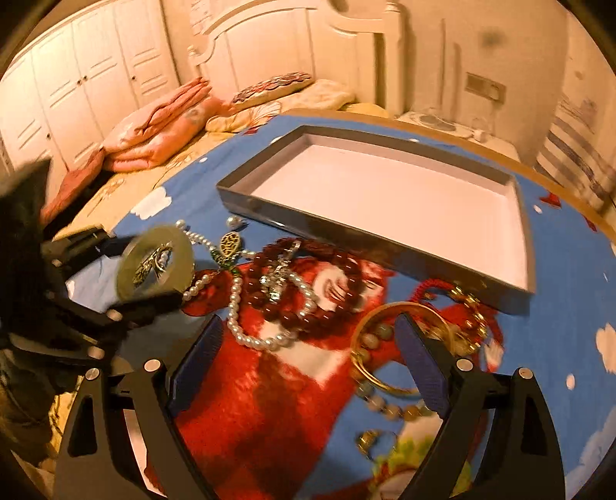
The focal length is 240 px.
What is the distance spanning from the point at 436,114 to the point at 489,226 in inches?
35.68

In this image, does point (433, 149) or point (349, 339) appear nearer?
point (349, 339)

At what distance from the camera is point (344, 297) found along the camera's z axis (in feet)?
0.511

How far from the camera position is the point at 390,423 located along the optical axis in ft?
0.344

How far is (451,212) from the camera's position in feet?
0.664

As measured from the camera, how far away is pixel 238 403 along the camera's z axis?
0.121 m

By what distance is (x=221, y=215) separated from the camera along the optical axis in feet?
0.790

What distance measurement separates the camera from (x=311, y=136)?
31.0 centimetres

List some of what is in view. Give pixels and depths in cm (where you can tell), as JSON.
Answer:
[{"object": "dark red bead bracelet", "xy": [304, 281]}, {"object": "empty grey tray", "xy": [385, 258], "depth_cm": 16.6}, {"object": "silvery chain", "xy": [277, 277]}, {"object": "gold bangle", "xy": [370, 369]}]

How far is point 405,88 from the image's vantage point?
781 millimetres

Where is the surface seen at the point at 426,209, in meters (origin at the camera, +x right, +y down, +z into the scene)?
(0.113, -0.044, 0.208)

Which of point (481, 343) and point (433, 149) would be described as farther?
point (433, 149)

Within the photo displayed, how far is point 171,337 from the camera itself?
15.4cm

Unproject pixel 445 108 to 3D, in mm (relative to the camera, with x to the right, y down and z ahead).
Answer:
(578, -620, 745)

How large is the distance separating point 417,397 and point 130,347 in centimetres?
22.2

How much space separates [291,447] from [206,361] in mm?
74

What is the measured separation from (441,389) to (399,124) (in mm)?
433

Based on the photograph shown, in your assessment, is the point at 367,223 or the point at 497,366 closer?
the point at 497,366
